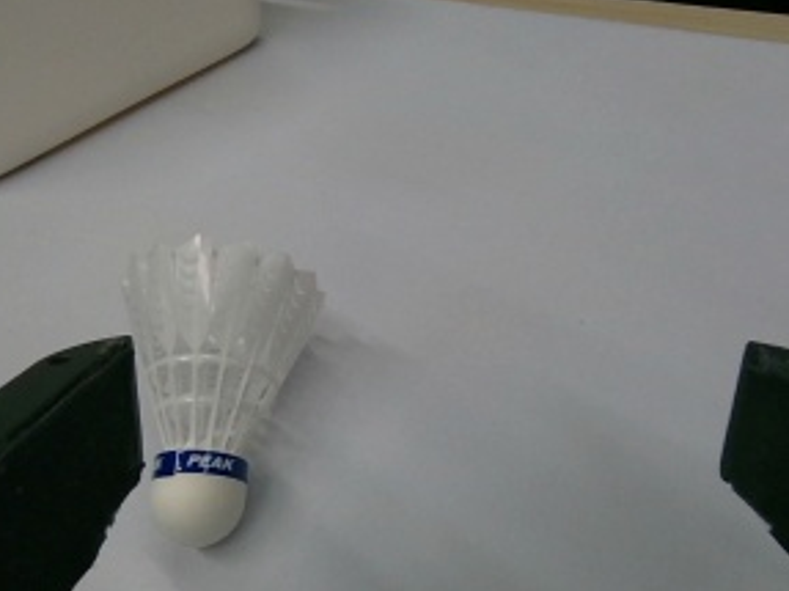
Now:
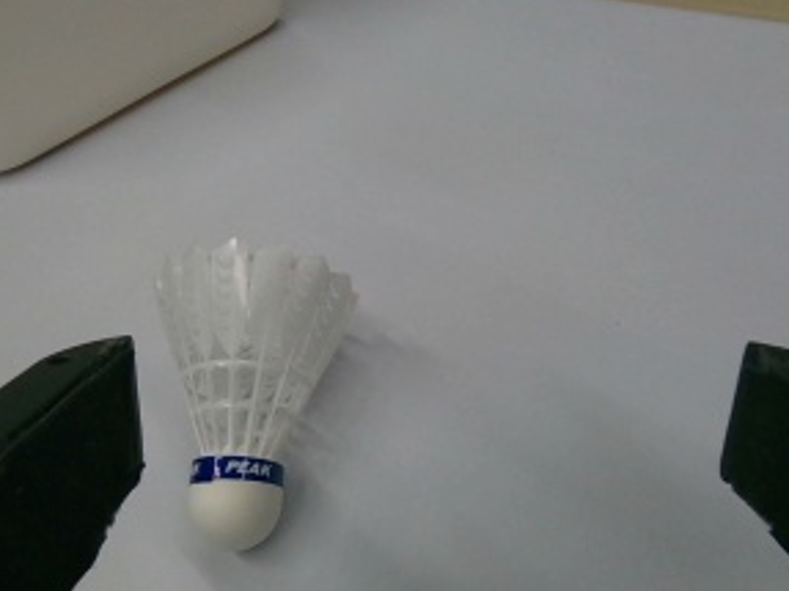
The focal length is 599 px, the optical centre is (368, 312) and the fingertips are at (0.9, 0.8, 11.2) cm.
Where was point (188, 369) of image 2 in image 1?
[152, 365]
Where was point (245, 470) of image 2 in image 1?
[206, 465]
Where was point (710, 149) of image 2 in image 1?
[686, 160]
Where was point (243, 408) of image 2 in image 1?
[206, 403]
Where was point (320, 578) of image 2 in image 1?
[282, 574]
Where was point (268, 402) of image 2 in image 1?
[231, 397]
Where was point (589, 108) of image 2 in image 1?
[566, 120]
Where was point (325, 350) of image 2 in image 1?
[291, 347]
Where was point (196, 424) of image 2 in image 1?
[159, 419]
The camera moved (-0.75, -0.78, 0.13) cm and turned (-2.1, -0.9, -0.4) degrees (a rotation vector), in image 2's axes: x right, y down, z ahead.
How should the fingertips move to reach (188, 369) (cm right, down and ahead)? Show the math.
Same point in image 1: (152, 365)
Lens distortion: small
Corrected for the turn = (152, 365) rotated by (2.1, 0.9, 0.4) degrees = (163, 341)
Disparity in y = 341 − 369 = -28 px
Pixels from centre = 341 − 312 = 29 px
Depth = (focal length × move down − pixels from centre × move ahead) ÷ disparity = (599 × (-0.78) − 29 × 0.13) ÷ (-28) = (-467.22 − 3.77) ÷ (-28) = -470.99 ÷ (-28) = 16.8 cm
Right of the camera = (x − centre x) × depth ÷ focal length = (188 − 368) × 16.8 ÷ 599 = -5.0 cm
Down from the camera = (y − centre y) × depth ÷ focal length = (369 − 312) × 16.8 ÷ 599 = 1.6 cm
Offset = (right, down, depth) − fingertips = (-5.0, 1.6, 16.8) − (0.9, 0.8, 11.2) = (-5.9, 0.8, 5.6) cm
Between the fingers? no
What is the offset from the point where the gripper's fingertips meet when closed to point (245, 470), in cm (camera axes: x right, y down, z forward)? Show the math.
Same point in image 1: (206, 465)
Lens distortion: small
Corrected for the turn = (206, 465) rotated by (2.1, 0.9, 0.4) degrees = (216, 440)
Disparity in y = 440 − 470 = -30 px
Pixels from centre = 440 − 312 = 128 px
Depth = (focal length × move down − pixels from centre × move ahead) ÷ disparity = (599 × (-0.78) − 128 × 0.13) ÷ (-30) = (-467.22 − 16.64) ÷ (-30) = -483.86 ÷ (-30) = 16.1 cm
Right of the camera = (x − centre x) × depth ÷ focal length = (245 − 368) × 16.1 ÷ 599 = -3.3 cm
Down from the camera = (y − centre y) × depth ÷ focal length = (470 − 312) × 16.1 ÷ 599 = 4.2 cm
Offset = (right, down, depth) − fingertips = (-3.3, 4.2, 16.1) − (0.9, 0.8, 11.2) = (-4.2, 3.4, 4.9) cm
Between the fingers? no
